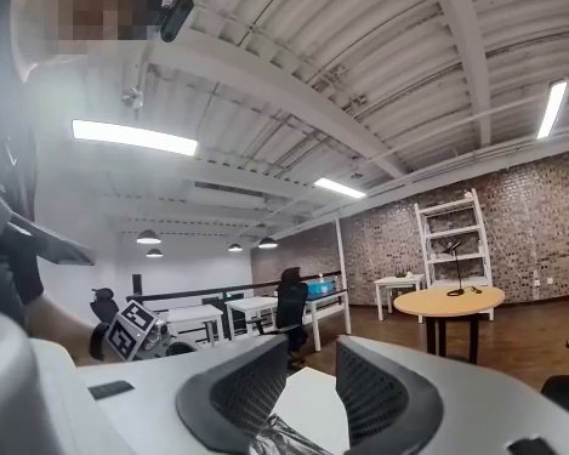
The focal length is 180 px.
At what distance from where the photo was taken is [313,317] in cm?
225.2

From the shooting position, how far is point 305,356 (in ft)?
6.931

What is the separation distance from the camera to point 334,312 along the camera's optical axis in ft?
12.953

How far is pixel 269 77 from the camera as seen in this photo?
1.372m

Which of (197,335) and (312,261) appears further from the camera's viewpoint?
(312,261)

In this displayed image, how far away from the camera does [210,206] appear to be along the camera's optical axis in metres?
4.530

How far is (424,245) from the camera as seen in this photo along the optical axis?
238.8 cm

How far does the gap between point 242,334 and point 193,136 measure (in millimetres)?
3102

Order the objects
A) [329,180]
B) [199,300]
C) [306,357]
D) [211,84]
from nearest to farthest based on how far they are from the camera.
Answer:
[211,84] < [306,357] < [329,180] < [199,300]

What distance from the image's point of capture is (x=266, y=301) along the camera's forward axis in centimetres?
250.3

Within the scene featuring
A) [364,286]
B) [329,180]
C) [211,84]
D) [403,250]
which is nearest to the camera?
[211,84]

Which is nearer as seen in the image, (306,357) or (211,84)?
(211,84)

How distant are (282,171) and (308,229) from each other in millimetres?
2607

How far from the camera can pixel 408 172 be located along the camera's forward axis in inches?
125.69

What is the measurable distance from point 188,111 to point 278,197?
9.622 ft

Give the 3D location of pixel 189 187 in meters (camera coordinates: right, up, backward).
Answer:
(-1.716, 0.729, -3.189)

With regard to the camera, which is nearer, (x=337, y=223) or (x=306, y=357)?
(x=306, y=357)

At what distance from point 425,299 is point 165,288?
6.873 meters

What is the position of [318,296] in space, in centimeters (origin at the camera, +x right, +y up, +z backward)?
(46.3, -97.4, -242.2)

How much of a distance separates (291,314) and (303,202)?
11.595ft

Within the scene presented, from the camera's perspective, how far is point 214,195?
3.315 metres

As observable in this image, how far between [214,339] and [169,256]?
4299 mm

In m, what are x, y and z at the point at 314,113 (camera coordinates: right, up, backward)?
(0.277, 1.169, -1.699)
